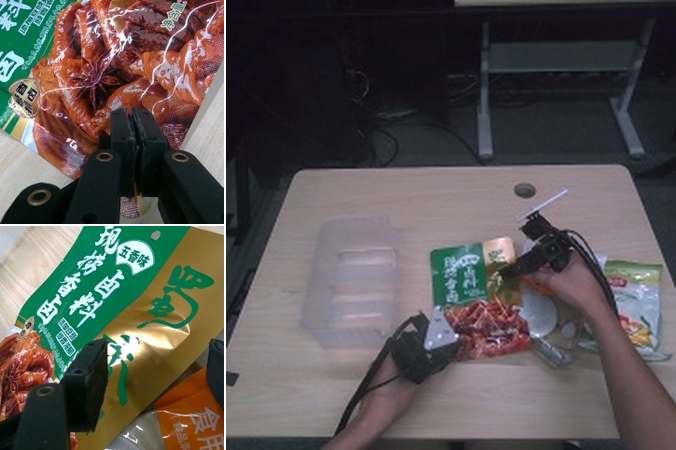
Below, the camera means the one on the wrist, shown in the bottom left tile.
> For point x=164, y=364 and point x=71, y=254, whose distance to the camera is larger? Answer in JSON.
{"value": "point x=71, y=254"}
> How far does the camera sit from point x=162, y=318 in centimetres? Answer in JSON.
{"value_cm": 13.0}
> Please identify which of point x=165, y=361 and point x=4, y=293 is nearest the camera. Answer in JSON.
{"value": "point x=165, y=361"}
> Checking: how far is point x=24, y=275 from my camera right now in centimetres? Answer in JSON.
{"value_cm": 22.3}
